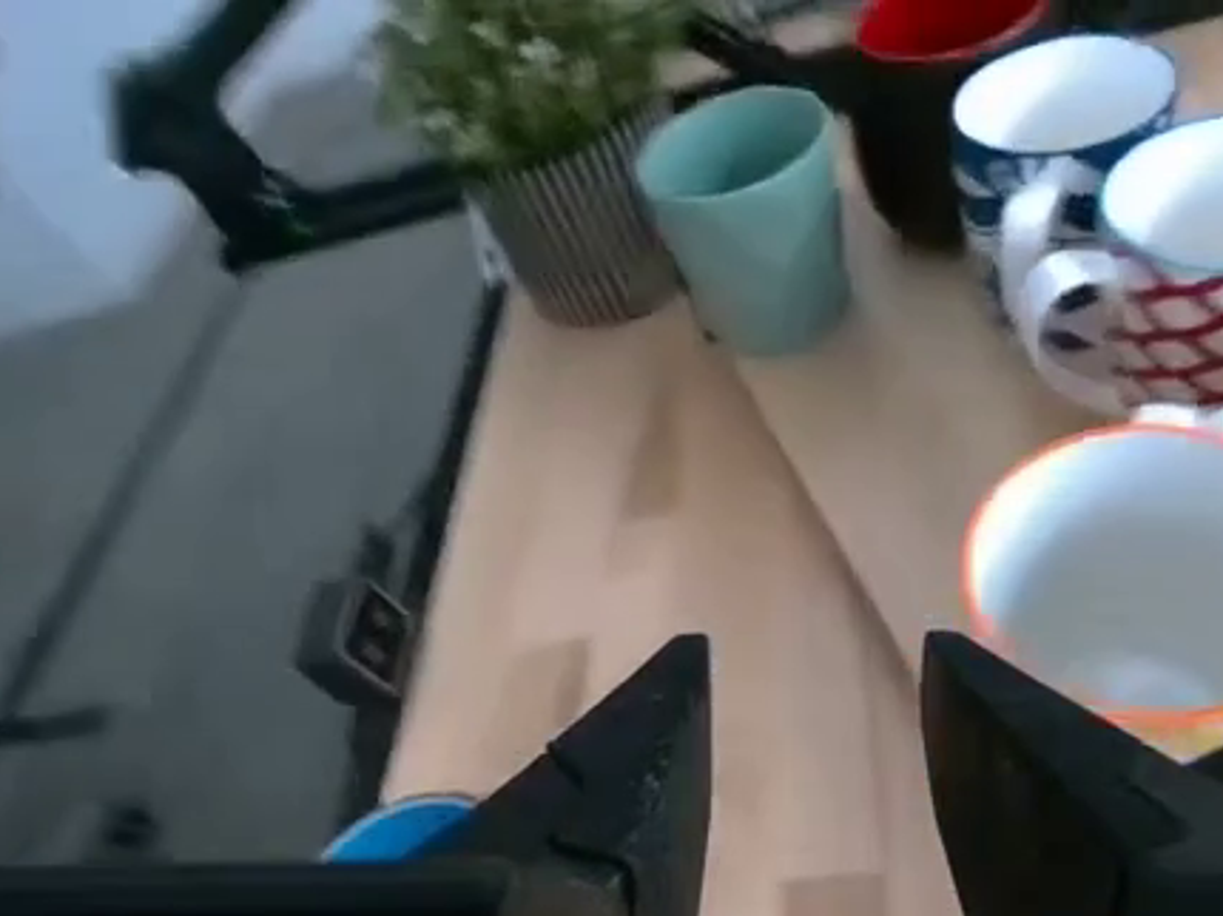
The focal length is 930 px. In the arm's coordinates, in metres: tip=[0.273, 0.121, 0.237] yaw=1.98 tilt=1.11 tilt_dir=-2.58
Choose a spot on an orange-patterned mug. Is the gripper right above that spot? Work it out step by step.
Orange-patterned mug: pixel (1161, 581)
Where the gripper would land: below the picture
Error right in the picture ~ 0.062 m
Error up in the picture ~ 0.073 m
Picture right, in the arm's axes = (cos(yaw), sin(yaw)) = (cos(1.98), sin(1.98)) = (-0.398, 0.917)
Picture up, in the arm's axes = (-sin(yaw), cos(yaw)) = (-0.917, -0.398)
Move = error right * picture right + error up * picture up = 0.062 * (-0.398, 0.917) + 0.073 * (-0.917, -0.398) = (-0.092, 0.028) m
Target = tip + move = (0.273, 0.121) + (-0.092, 0.028) = (0.181, 0.149) m
Length of the move = sqrt((-0.092)**2 + 0.028**2) = 0.096 m
Lined up (within 0.02 m)? 0.096 >= 0.02, so no
